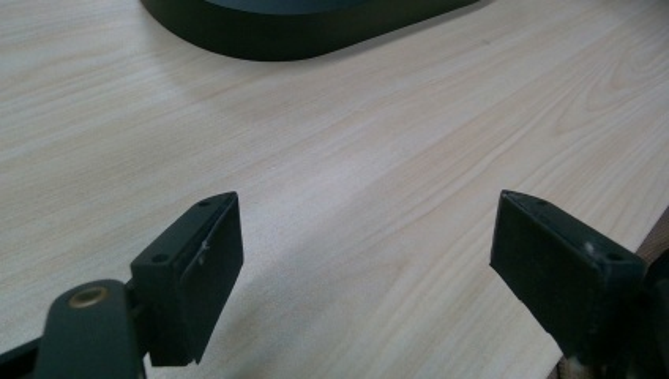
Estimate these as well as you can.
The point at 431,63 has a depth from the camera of 218 mm.
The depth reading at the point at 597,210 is 185 mm.
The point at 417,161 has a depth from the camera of 178 mm.
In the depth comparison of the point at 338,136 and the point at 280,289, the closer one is the point at 280,289.
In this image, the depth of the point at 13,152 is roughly 139 mm.
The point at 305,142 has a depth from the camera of 169 mm.
